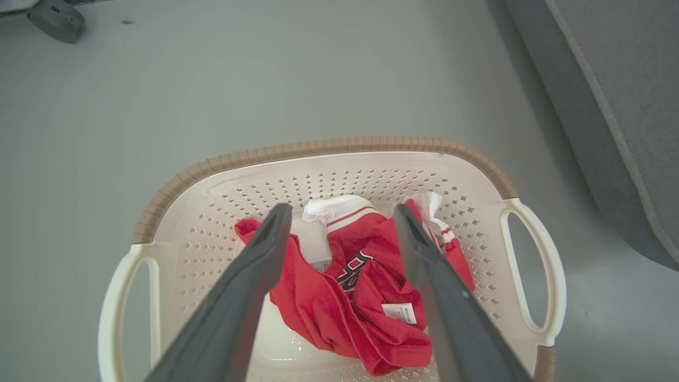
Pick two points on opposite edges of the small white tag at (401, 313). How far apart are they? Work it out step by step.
True size ≈ 2.5 cm
Edges: (385, 314), (413, 313)
Size in the image = √((413 - 385)² + (314 - 313)²) = 28 px
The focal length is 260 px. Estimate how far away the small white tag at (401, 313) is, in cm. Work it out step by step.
Depth = focal length × true size / size in the image = 260 × 2.5 / 28 = 23.2 cm
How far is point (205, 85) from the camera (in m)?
0.384
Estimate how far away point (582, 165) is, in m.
0.356
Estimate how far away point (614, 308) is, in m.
0.382
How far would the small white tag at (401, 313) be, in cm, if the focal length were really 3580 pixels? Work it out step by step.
Depth = focal length × true size / size in the image = 3580 × 2.5 / 28 = 319.6 cm
